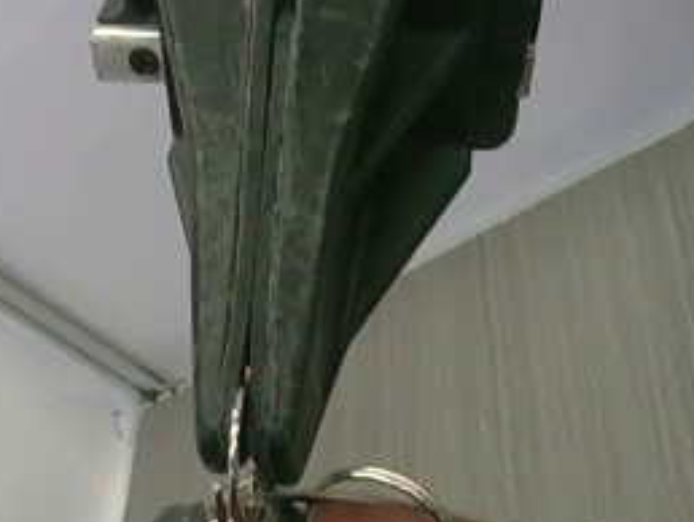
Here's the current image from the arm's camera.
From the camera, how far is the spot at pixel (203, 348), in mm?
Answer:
133
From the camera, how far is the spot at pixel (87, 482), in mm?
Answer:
975
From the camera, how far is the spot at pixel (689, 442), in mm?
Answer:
624
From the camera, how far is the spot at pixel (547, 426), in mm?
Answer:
699
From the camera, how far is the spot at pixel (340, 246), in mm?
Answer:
139
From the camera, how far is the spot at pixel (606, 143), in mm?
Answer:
829
